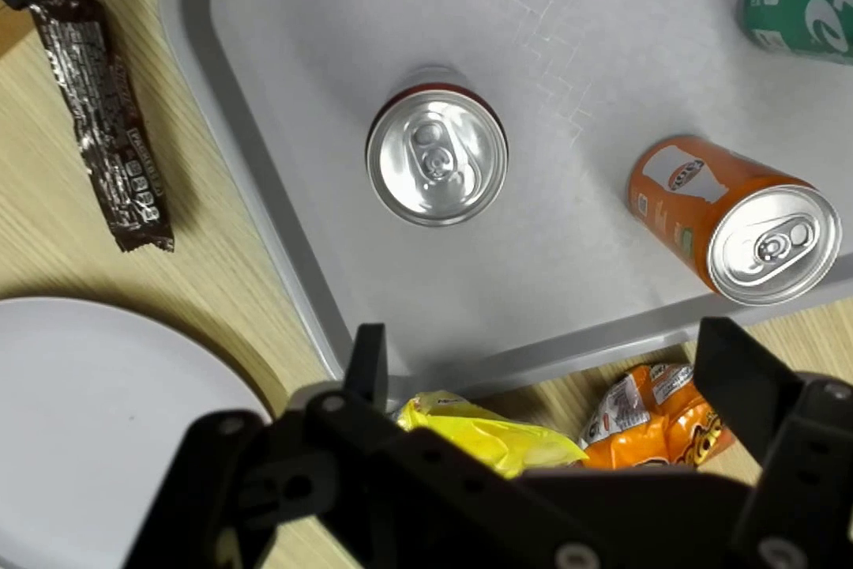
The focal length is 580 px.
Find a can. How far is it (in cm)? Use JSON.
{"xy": [749, 224], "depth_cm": 23.4}
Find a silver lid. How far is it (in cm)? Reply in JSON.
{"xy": [777, 238], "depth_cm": 23.6}
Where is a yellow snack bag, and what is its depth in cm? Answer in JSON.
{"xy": [510, 445], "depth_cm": 32.0}
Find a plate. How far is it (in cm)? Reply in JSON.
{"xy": [68, 386], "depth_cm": 38.4}
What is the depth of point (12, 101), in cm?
31.4
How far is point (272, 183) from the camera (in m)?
0.326
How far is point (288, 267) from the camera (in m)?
0.336
